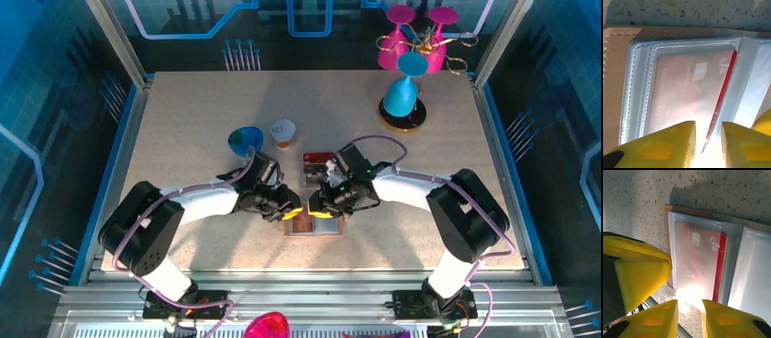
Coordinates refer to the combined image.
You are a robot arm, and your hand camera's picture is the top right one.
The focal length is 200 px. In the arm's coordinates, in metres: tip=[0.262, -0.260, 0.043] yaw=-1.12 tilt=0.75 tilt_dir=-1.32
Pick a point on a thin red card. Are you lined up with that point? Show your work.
Thin red card: pixel (691, 95)
Spot straight below the gripper: (681, 106)
Offset right in the image ≈ 0.007 m
Offset up in the image ≈ 0.002 m
Image right, in the arm's axes = (cos(yaw), sin(yaw)) = (cos(-1.12), sin(-1.12)) = (0.436, -0.900)
Image up, in the arm's axes = (-sin(yaw), cos(yaw)) = (0.900, 0.436)
Move = offset right × image right + offset up × image up = 0.007 × (0.436, -0.900) + 0.002 × (0.900, 0.436) = (0.005, -0.005) m
Goal = tip + move = (0.262, -0.260) + (0.005, -0.005) = (0.267, -0.265) m
Length of the move = √(0.005² + (-0.005)²) = 0.007 m
Lined up (within 0.02 m)? 0.007 < 0.02, so yes
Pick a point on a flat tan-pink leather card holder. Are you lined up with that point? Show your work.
Flat tan-pink leather card holder: pixel (607, 90)
Spot straight below the gripper: (681, 106)
Offset right in the image ≈ -0.030 m
Offset up in the image ≈ 0.026 m
Image right, in the arm's axes = (cos(yaw), sin(yaw)) = (cos(-1.12), sin(-1.12)) = (0.436, -0.900)
Image up, in the arm's axes = (-sin(yaw), cos(yaw)) = (0.900, 0.436)
Move = offset right × image right + offset up × image up = -0.030 × (0.436, -0.900) + 0.026 × (0.900, 0.436) = (0.010, 0.038) m
Goal = tip + move = (0.262, -0.260) + (0.010, 0.038) = (0.272, -0.222) m
Length of the move = √(0.010² + 0.038²) = 0.039 m
Lined up (within 0.02 m)? 0.039 ≥ 0.02, so no
